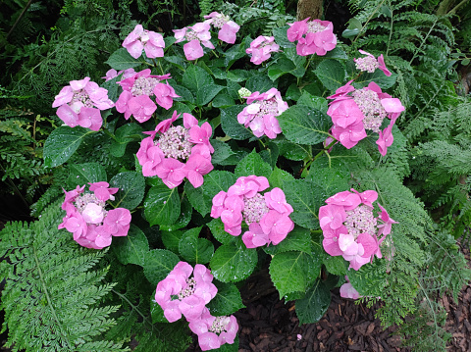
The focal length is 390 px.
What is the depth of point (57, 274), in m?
0.74
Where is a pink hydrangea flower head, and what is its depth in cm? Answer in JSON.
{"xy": [353, 226], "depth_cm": 67.1}
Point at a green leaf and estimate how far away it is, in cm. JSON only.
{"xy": [304, 125], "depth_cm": 78.9}
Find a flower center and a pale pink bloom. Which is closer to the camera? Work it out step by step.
Flower center: pixel (370, 108), depth ≈ 74.3 cm
Pale pink bloom: pixel (144, 43), depth ≈ 90.2 cm
Comparison: 74.3 < 90.2
Closer: flower center
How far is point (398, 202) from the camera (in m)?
0.87
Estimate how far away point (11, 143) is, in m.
0.97
